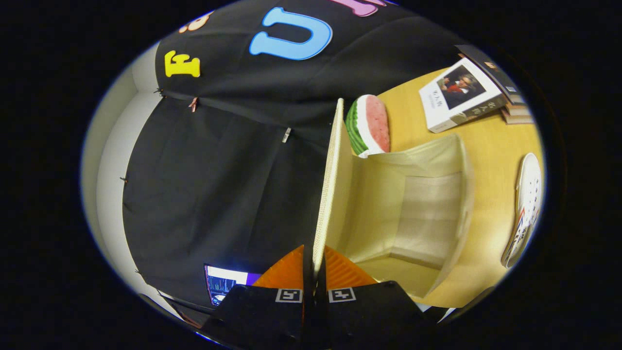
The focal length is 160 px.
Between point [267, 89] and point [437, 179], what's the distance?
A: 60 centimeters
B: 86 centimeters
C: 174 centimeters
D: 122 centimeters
B: 86 centimeters
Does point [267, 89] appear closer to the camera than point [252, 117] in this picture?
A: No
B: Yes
B: Yes
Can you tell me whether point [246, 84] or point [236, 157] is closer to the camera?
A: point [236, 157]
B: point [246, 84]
B: point [246, 84]
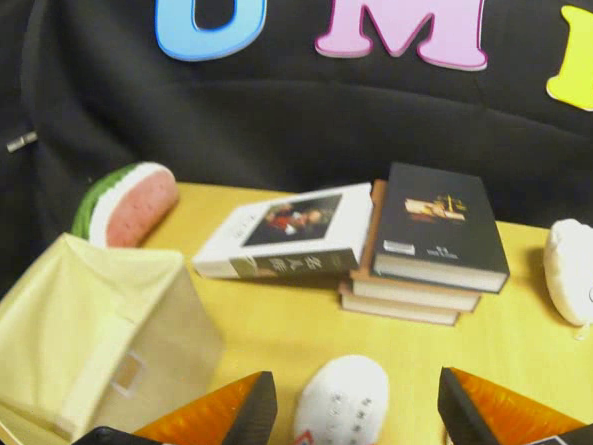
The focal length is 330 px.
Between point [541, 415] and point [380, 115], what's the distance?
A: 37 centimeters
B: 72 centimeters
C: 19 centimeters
B: 72 centimeters
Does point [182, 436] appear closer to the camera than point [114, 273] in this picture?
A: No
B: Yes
B: Yes
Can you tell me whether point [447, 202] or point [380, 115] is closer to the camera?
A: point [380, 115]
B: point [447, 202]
B: point [447, 202]
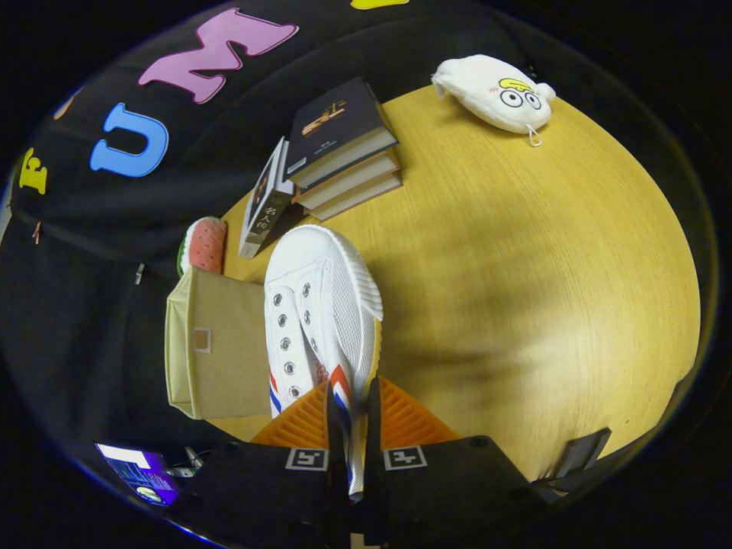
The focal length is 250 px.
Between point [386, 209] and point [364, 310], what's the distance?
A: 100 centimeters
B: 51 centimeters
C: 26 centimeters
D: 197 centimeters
C: 26 centimeters
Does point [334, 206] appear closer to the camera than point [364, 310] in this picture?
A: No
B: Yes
A: No
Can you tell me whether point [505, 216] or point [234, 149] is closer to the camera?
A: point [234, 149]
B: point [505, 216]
B: point [505, 216]
